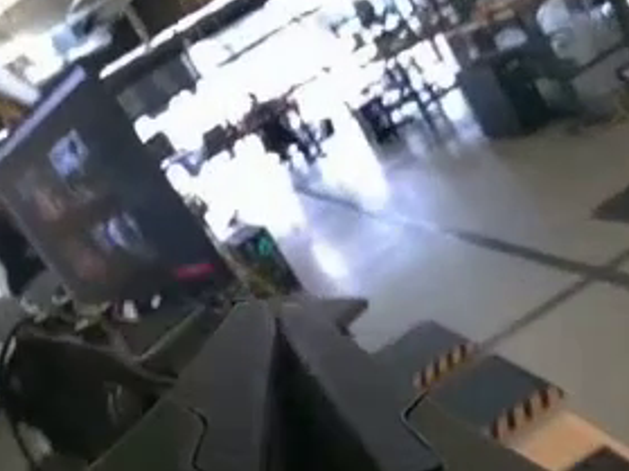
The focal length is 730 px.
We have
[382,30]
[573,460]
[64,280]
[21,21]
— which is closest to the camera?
[573,460]

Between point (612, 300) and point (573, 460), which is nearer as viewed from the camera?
point (573, 460)

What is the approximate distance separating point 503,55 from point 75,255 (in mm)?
4354

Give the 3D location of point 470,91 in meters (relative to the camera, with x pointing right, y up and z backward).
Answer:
(1.060, 1.014, -5.268)

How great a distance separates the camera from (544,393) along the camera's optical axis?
8.225 feet

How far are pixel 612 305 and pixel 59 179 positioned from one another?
87.65 inches

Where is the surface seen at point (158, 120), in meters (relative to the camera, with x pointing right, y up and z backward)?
(-1.155, 0.848, -5.249)

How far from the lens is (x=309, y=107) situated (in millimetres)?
5489

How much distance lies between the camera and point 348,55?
545.2cm

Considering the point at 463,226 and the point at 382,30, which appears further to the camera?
the point at 382,30

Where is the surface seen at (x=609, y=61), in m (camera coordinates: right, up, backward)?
(1.817, 1.092, -4.816)

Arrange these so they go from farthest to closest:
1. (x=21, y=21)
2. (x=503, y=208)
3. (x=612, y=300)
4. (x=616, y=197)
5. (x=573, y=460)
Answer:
(x=21, y=21) > (x=503, y=208) > (x=616, y=197) > (x=612, y=300) > (x=573, y=460)

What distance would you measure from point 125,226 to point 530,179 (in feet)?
11.920

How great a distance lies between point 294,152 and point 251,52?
2.638ft

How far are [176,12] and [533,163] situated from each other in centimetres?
273.3

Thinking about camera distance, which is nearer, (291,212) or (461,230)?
(461,230)

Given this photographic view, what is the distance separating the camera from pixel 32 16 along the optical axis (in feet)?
15.703

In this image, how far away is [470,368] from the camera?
2.881 meters

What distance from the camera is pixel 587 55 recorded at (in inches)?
191.74

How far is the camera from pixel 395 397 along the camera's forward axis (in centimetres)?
7.6

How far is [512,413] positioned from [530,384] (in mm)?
145

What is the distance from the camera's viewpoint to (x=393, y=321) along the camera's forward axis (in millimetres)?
3580

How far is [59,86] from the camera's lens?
38.99 inches
